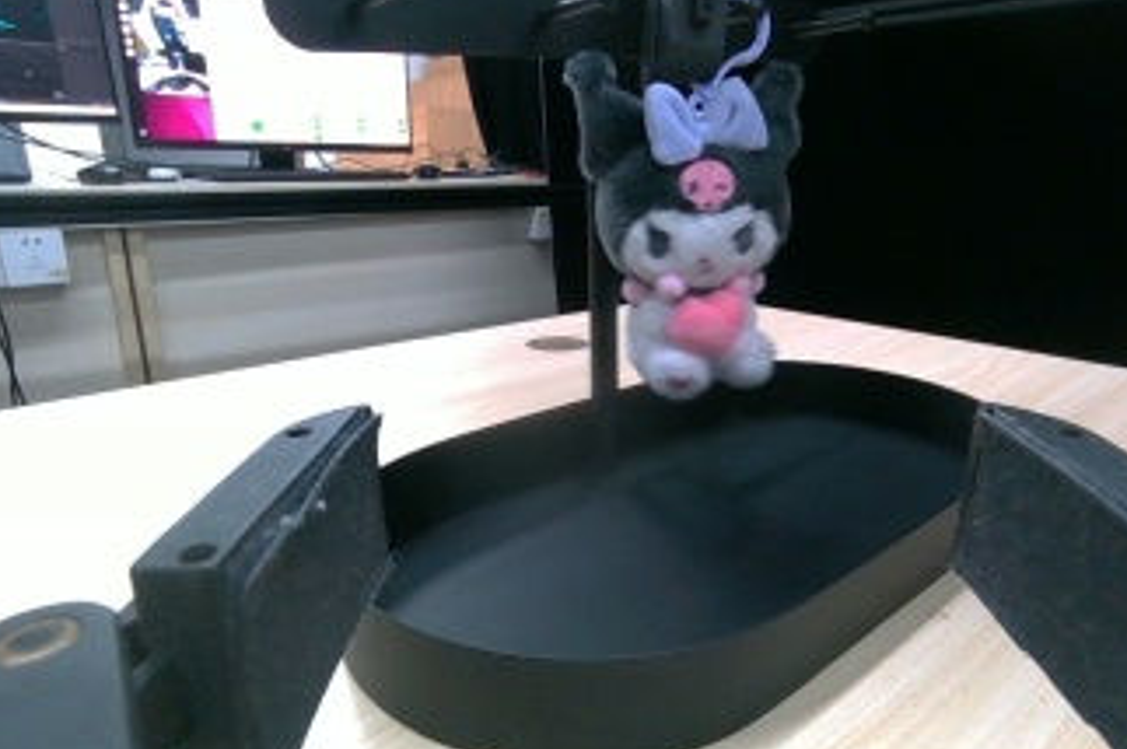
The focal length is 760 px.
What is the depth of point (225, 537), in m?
0.067
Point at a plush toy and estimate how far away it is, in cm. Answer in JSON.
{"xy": [684, 155], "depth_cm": 26.7}
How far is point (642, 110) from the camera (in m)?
0.274
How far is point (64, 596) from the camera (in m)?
0.260
